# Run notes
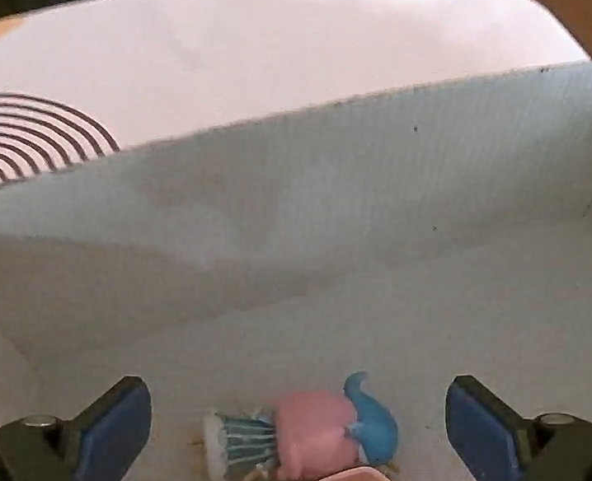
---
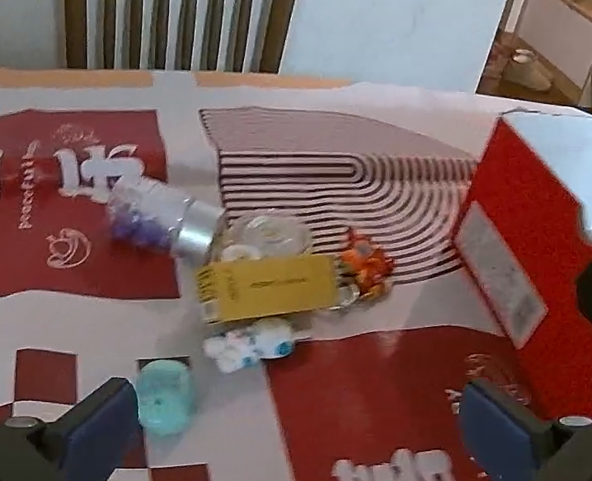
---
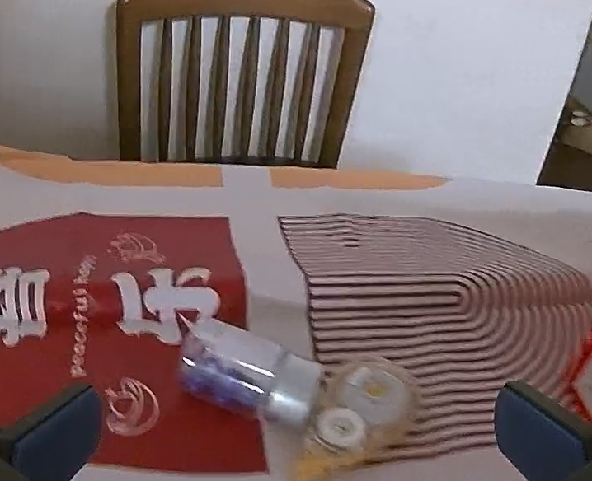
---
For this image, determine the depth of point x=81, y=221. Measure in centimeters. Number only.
41.9
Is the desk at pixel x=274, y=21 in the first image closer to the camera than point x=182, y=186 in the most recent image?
yep
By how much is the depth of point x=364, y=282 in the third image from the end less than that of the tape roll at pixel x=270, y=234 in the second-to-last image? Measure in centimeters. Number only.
12.0
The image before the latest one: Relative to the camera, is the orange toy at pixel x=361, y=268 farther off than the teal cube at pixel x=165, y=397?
yep
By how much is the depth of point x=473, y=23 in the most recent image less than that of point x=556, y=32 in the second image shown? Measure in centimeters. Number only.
155.0
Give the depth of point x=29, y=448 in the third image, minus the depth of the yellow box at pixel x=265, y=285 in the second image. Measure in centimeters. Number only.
-22.6
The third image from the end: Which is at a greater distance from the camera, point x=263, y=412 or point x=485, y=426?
point x=263, y=412
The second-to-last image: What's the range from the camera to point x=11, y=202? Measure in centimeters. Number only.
38.3
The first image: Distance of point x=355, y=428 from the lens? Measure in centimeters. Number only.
20.9
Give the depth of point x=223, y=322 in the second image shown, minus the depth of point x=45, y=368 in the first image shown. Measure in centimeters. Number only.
7.1
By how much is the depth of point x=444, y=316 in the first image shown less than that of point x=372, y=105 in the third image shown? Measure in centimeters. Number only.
94.6
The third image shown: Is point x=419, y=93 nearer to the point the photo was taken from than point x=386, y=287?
nope
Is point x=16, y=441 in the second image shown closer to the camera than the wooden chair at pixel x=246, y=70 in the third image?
yep
